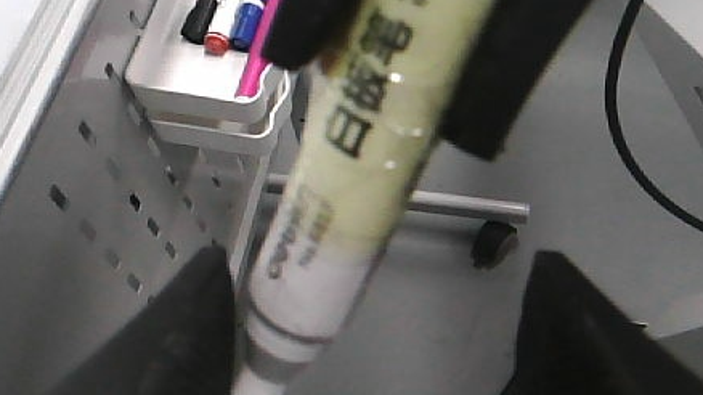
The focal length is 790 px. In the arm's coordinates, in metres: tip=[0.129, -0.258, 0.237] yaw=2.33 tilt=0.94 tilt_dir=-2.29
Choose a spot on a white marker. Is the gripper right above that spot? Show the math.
White marker: pixel (365, 130)
Spot straight below the gripper: (377, 305)
Offset right in the image ≈ 0.002 m
Offset up in the image ≈ 0.012 m
Image right, in the arm's axes = (cos(yaw), sin(yaw)) = (cos(2.33), sin(2.33)) = (-0.688, 0.725)
Image up, in the arm's axes = (-sin(yaw), cos(yaw)) = (-0.725, -0.688)
Move = offset right * image right + offset up * image up = 0.002 * (-0.688, 0.725) + 0.012 * (-0.725, -0.688) = (-0.010, -0.007) m
New position = tip + move = (0.129, -0.258) + (-0.010, -0.007) = (0.119, -0.265) m
Distance to move = sqrt((-0.010)^2 + (-0.007)^2) = 0.012 m
Lined up (within 0.02 m)? 0.012 < 0.02, so yes
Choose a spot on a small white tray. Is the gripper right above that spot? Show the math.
Small white tray: pixel (195, 68)
Spot straight below the gripper: (377, 305)
Offset right in the image ≈ -0.147 m
Offset up in the image ≈ 0.250 m
Image right, in the arm's axes = (cos(yaw), sin(yaw)) = (cos(2.33), sin(2.33)) = (-0.688, 0.725)
Image up, in the arm's axes = (-sin(yaw), cos(yaw)) = (-0.725, -0.688)
Move = offset right * image right + offset up * image up = -0.147 * (-0.688, 0.725) + 0.250 * (-0.725, -0.688) = (-0.080, -0.279) m
New position = tip + move = (0.129, -0.258) + (-0.080, -0.279) = (0.049, -0.537) m
Distance to move = sqrt((-0.080)^2 + (-0.279)^2) = 0.290 m
Lined up (within 0.02 m)? 0.290 >= 0.02, so no
